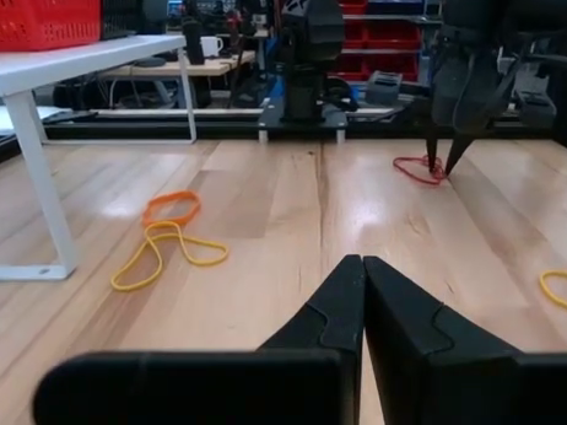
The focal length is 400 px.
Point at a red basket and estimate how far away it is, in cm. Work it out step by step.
Pixel: (388, 33)
Edges: (366, 35), (419, 35)
Span in the image = 419 - 366 = 53 px
Physical span ~ 48.0 cm
Depth = focal length * physical span / span in the image = 400 * 48.0 / 53 = 362.3 cm
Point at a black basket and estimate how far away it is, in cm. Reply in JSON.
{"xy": [123, 9], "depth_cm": 43.8}
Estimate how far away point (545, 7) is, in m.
0.294
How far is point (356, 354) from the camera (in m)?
0.062
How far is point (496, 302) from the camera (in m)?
0.253
